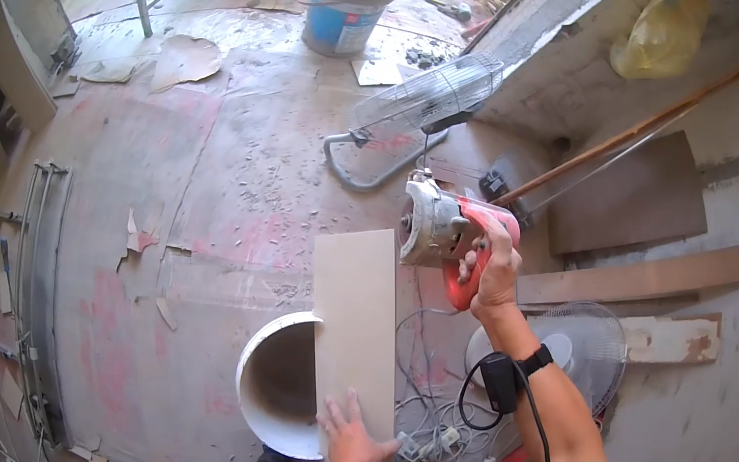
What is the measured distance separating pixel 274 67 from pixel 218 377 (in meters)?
1.039

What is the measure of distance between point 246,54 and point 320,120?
419 mm

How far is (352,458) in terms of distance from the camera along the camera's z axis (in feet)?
1.208

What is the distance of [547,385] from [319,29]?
115.6cm

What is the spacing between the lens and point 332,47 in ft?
3.145

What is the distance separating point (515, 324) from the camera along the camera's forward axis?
12.56 inches

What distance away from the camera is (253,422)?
0.497m

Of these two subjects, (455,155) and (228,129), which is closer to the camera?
(228,129)

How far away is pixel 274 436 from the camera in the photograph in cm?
48.8

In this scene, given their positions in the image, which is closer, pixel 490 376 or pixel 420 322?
pixel 490 376

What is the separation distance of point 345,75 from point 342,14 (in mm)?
249

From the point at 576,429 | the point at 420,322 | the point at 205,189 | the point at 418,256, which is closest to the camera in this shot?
the point at 576,429

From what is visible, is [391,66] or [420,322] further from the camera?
[391,66]

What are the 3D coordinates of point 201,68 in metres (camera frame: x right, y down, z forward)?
(-0.598, -0.596, 0.855)

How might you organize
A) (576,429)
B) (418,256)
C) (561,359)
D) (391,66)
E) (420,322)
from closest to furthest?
(576,429) → (418,256) → (561,359) → (420,322) → (391,66)

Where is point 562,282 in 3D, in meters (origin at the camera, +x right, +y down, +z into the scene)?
(0.705, 0.176, 0.932)

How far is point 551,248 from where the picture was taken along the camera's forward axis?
1176 millimetres

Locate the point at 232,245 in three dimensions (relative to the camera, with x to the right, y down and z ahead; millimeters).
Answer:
(-394, 39, 812)

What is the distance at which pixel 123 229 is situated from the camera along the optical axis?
0.679 meters

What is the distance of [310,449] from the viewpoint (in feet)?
1.613

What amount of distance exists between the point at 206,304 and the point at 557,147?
160.7 centimetres

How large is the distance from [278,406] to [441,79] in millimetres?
1033

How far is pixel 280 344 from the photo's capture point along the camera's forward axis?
0.723m
